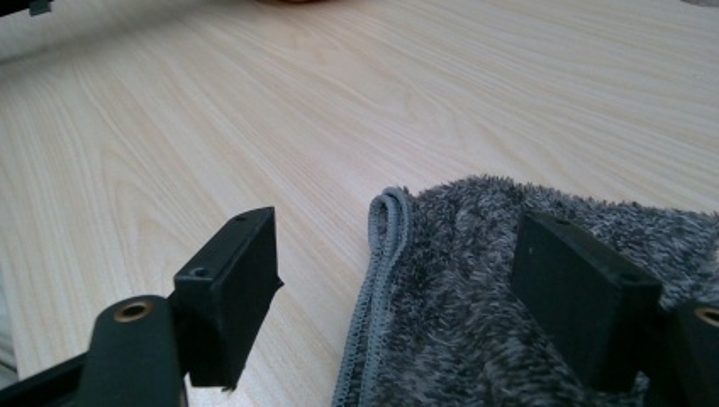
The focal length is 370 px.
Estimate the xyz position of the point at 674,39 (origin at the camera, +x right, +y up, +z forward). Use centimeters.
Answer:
(22.8, 11.8, 26.5)

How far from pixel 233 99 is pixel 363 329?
0.203 m

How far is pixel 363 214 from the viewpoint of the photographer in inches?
7.45

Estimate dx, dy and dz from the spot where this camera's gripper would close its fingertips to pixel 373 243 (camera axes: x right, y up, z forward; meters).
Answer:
(-0.002, -0.011, 0.050)

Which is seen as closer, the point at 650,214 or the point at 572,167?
the point at 650,214

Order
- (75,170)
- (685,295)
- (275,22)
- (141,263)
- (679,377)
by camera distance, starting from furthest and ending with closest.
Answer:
(275,22) → (75,170) → (141,263) → (685,295) → (679,377)

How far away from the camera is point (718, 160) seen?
0.189 metres

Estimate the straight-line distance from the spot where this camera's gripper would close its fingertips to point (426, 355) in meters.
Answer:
0.048

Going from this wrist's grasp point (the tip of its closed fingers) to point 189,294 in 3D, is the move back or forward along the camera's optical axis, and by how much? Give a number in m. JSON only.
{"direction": "back", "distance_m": 0.047}

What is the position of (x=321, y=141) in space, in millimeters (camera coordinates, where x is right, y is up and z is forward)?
(-23, 38, 230)

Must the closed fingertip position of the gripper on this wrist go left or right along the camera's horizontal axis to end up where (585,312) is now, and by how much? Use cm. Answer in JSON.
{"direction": "right", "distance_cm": 3.5}

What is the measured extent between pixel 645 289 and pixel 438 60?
9.79 inches

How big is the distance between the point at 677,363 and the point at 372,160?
172 mm

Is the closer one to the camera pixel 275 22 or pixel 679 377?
pixel 679 377

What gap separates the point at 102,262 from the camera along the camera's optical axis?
18.6cm

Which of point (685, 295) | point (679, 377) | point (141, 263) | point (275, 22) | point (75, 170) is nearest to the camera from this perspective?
point (679, 377)

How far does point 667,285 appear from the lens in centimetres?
12.8

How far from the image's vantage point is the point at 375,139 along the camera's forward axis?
226mm

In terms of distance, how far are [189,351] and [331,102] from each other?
0.213 metres

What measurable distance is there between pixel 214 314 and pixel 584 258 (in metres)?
0.070

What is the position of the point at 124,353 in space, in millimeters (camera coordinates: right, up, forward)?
(-34, -22, 53)

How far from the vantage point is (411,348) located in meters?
0.129

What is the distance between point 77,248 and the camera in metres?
0.193

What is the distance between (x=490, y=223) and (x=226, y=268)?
10.7 centimetres

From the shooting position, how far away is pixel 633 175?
188 mm

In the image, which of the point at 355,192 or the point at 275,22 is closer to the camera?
the point at 355,192

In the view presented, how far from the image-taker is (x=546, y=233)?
0.274 feet
